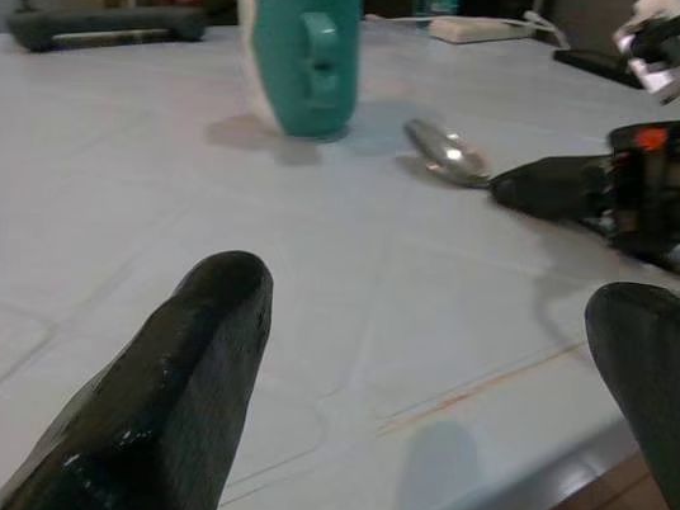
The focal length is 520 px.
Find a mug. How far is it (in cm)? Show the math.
Position in the image: (303, 55)
Endpoints: (244, 52), (358, 58)
Apparent span = sqrt((358 - 244)^2 + (58 - 52)^2) = 114 px
Physical span ≈ 7.6 cm
Depth = focal length * physical span / apparent span = 520 * 7.6 / 114 = 34.7 cm
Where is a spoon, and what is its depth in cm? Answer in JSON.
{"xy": [448, 155], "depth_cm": 33.8}
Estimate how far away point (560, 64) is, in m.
0.693
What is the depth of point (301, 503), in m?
0.146
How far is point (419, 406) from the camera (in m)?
0.178
